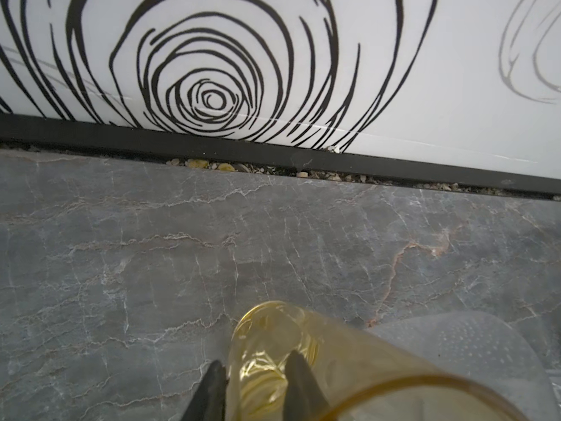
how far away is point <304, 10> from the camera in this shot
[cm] 17.9 cm
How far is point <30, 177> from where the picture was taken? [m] 0.179 m
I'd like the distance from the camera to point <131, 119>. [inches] 9.1 in
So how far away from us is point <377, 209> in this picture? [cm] 27.2 cm
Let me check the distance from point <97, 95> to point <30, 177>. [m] 0.074 m
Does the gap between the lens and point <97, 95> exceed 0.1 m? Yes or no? yes
